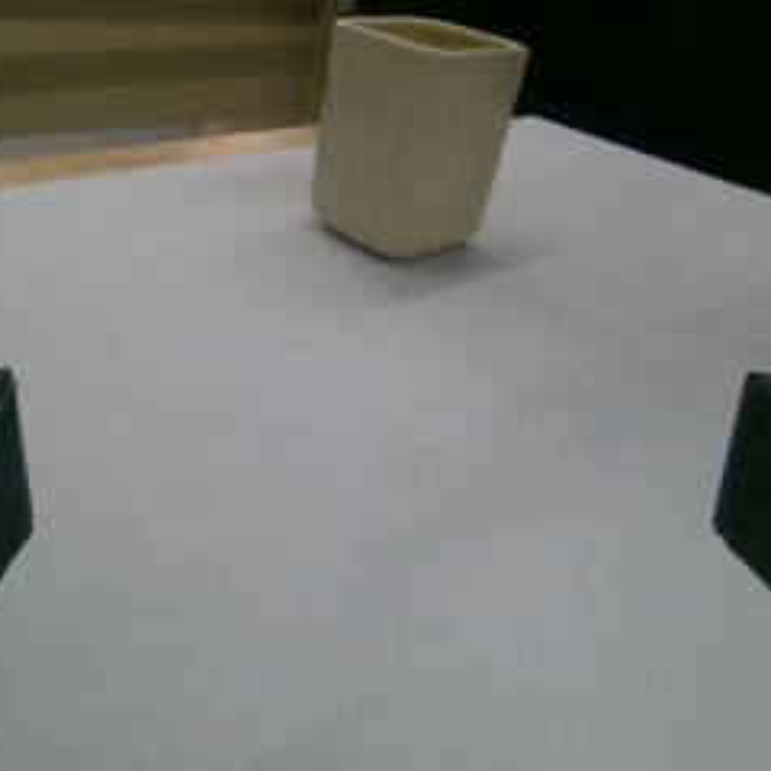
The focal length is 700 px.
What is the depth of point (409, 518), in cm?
22.4
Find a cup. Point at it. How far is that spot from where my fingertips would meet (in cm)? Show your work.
Where the fingertips would meet: at (360, 398), depth ≈ 11.2 cm
Cup: at (425, 72), depth ≈ 31.8 cm
Ahead = object depth - fingertip depth = 31.8 - 11.2 = 20.6 cm
Right of the fingertips ≈ 4.8 cm
Down from the fingertips ≈ -14.6 cm
Straight-line distance = √(ahead² + right² + down²) = √(20.6² + 4.8² + (-14.6)²) = 25.7 cm
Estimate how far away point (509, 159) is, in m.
0.565
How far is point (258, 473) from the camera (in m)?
0.233
